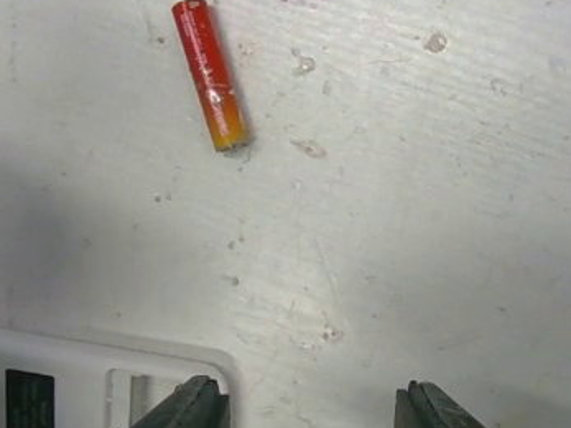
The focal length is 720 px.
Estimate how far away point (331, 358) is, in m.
0.215
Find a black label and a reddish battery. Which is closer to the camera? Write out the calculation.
Black label: at (25, 386), depth: about 22.0 cm
Reddish battery: at (209, 73), depth: about 20.0 cm
Compare the depths: 20.0 < 22.0
Closer: reddish battery
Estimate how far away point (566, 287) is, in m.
0.197
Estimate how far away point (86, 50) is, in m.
0.216
